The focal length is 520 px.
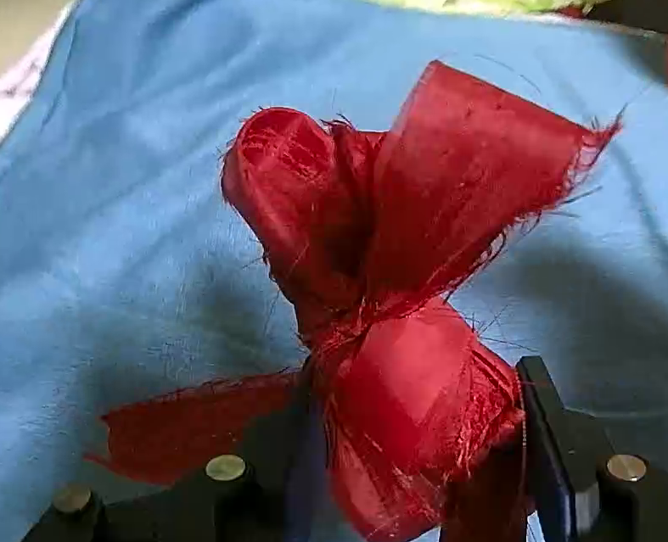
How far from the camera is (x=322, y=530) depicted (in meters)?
0.18

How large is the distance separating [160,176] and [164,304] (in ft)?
0.35

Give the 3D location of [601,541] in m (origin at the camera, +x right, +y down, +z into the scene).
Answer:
(0.037, 0.041, 0.062)

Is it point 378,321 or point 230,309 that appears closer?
point 378,321

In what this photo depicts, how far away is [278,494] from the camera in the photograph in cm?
7.6

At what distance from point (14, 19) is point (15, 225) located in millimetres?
378

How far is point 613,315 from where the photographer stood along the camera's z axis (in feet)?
0.78

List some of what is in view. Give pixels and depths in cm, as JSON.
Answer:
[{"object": "red ribbon bow", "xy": [386, 248], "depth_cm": 9.8}, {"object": "blue blanket", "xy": [98, 248], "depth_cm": 28.2}]

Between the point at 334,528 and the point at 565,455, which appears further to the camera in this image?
the point at 334,528

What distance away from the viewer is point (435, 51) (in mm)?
465

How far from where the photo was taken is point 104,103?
404 mm

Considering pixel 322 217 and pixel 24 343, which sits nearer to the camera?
pixel 322 217

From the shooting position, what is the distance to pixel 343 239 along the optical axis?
107mm

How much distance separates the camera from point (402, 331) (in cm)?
10.5

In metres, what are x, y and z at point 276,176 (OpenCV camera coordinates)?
(-0.012, -0.019, 0.107)

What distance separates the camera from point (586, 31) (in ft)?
1.79

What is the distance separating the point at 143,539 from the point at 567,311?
0.748 feet

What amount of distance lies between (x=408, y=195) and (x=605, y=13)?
0.80 m
